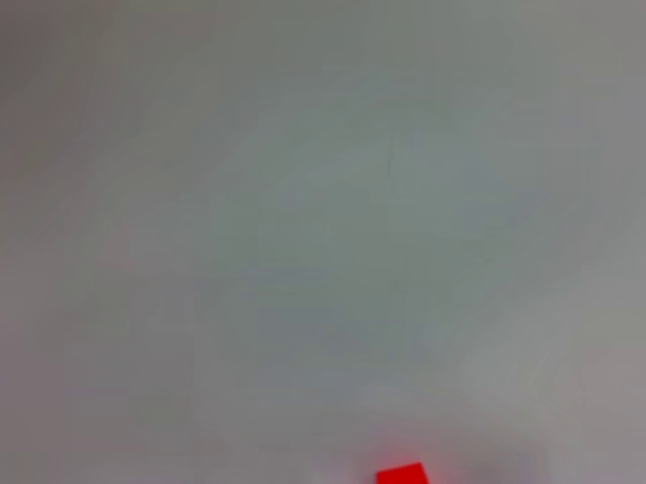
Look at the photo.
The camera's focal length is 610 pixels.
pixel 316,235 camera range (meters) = 0.209
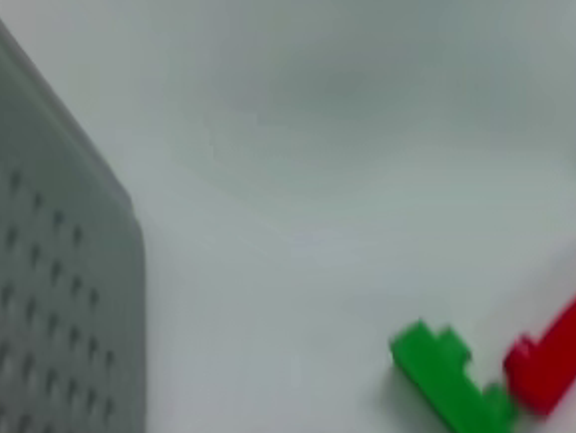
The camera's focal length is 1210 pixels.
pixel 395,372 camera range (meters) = 0.277
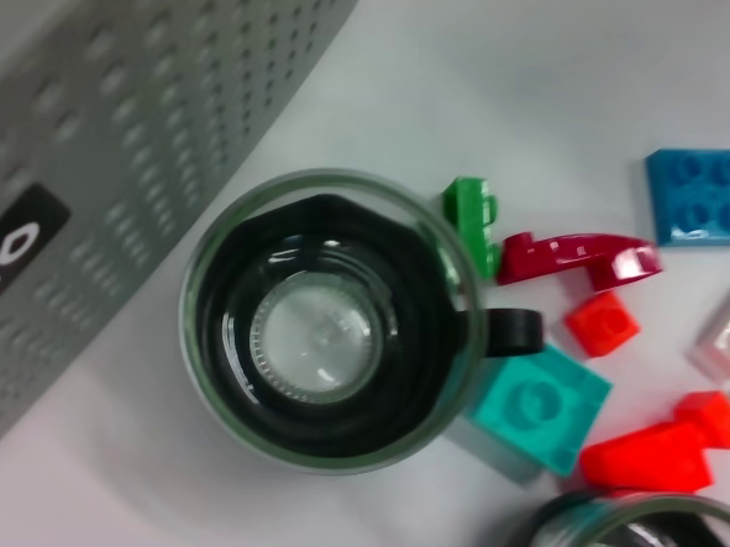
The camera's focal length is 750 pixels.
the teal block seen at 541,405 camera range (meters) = 0.225
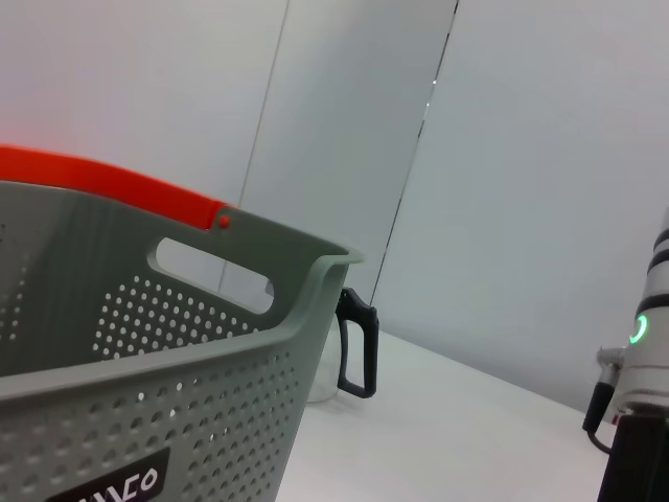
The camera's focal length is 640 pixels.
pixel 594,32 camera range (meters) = 0.864
